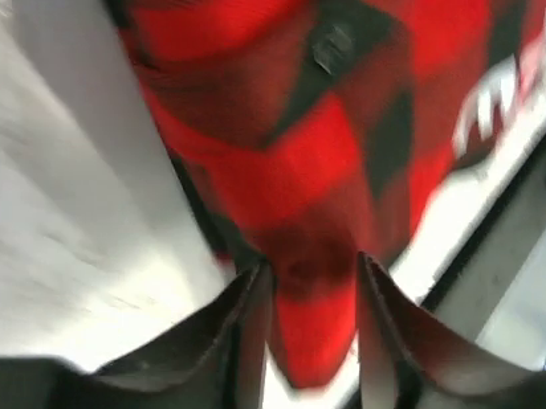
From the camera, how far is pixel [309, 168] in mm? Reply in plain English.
Along the camera's viewing axis, pixel [309, 168] is 122 mm out.
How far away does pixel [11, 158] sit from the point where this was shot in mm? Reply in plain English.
In camera coordinates, pixel [11, 158] has a depth of 121 mm.
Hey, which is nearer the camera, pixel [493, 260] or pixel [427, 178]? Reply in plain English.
Of pixel [493, 260] and pixel [427, 178], the camera is closer to pixel [427, 178].
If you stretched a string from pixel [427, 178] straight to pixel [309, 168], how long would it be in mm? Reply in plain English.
The distance separating pixel [427, 178] and pixel [309, 168] is roughly 78 mm.
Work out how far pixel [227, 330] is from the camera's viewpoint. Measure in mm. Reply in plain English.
From the viewpoint of this photo, pixel [227, 330] is 92 mm away.
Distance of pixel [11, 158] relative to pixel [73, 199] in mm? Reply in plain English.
Pixel [73, 199] and pixel [11, 158] are 19 mm apart.
